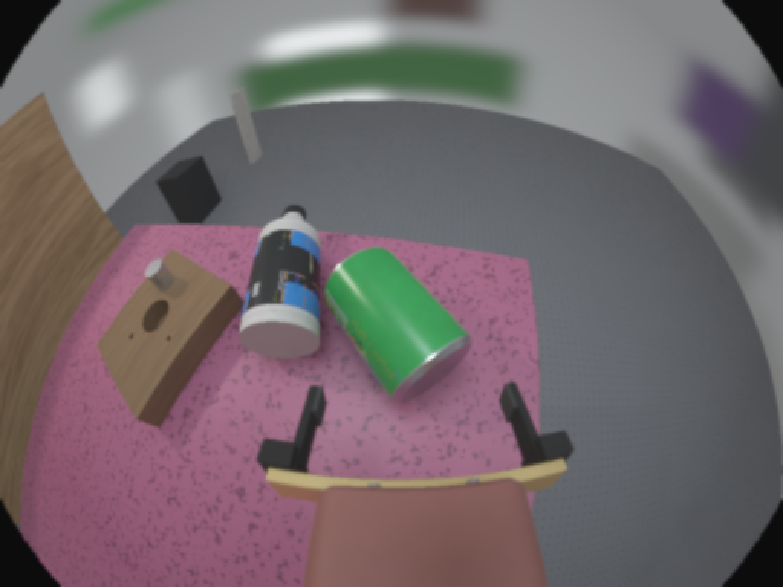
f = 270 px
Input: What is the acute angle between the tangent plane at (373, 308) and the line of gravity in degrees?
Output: 65
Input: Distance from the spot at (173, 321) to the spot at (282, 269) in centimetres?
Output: 14
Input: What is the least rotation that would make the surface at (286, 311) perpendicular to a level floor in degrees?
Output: 60
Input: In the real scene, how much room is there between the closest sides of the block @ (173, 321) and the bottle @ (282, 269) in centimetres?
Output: 3
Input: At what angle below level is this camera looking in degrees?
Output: 54
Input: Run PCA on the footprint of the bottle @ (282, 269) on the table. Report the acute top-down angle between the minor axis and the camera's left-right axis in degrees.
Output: 7
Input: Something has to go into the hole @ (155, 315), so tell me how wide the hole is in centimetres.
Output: 4
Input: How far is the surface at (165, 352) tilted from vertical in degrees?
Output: 90
